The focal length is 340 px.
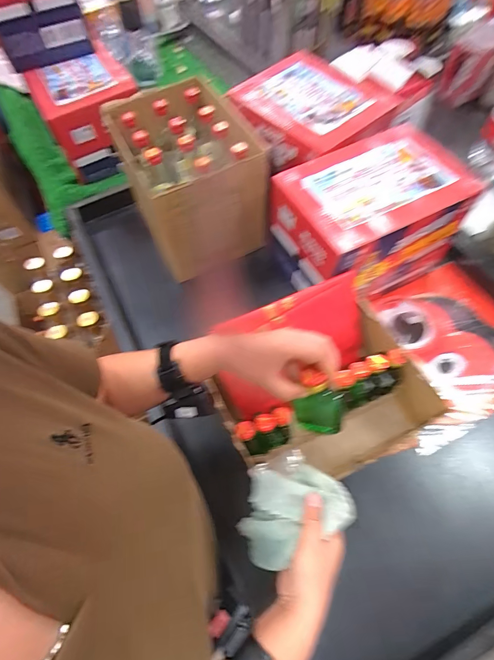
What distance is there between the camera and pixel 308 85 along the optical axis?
2.621 feet

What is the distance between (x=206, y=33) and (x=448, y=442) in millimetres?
1496

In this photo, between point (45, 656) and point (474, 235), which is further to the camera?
point (474, 235)

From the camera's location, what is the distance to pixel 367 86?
2.903ft

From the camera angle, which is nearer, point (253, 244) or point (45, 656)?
point (45, 656)

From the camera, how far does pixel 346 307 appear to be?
0.630 metres

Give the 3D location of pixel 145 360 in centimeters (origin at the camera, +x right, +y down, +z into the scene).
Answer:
(-12.8, 4.1, 41.7)

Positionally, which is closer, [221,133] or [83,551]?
[83,551]

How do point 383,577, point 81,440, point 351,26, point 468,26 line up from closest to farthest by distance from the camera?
point 81,440 < point 383,577 < point 468,26 < point 351,26

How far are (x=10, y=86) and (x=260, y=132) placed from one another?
0.926 meters

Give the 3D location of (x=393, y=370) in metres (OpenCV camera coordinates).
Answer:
(0.258, 0.077, 0.611)

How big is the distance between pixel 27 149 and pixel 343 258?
0.968 metres

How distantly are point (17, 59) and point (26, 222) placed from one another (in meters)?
0.426

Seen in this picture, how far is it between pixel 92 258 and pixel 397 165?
733 mm

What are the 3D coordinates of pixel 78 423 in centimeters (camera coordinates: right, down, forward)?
(-13.2, 7.4, 25.3)

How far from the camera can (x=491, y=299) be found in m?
0.803

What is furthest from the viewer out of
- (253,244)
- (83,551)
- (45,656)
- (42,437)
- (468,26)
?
(468,26)

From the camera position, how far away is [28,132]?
37.84 inches

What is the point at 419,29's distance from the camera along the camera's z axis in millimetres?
1059

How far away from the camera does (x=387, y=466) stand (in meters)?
0.638

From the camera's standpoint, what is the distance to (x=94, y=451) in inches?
9.76

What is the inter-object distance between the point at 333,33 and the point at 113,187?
3.221ft

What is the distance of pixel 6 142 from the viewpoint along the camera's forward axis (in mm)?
1071
